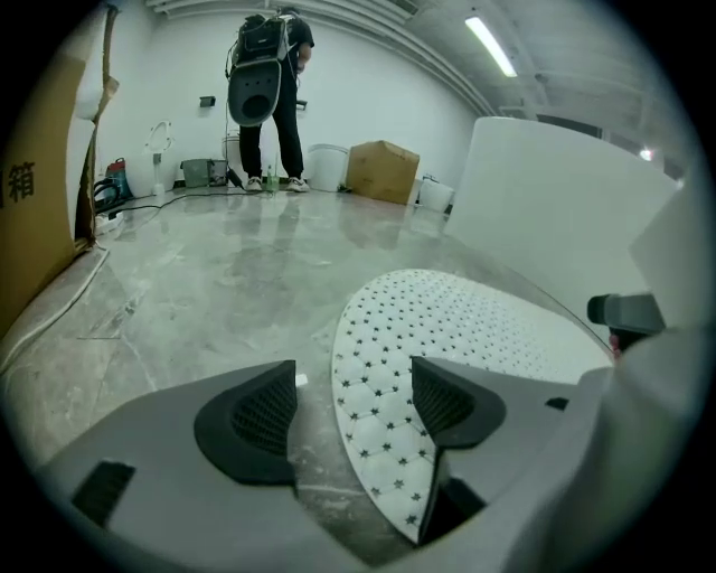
Input: What distance is there between the spot at pixel (x=234, y=144) and the person at (x=289, y=134)? Use a full sentence. Not visible? Then just say none.
Output: The vector from the spot at pixel (x=234, y=144) to the person at (x=289, y=134) has a length of 52.3cm.
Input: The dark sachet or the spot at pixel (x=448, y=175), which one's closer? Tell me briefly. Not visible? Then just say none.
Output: none
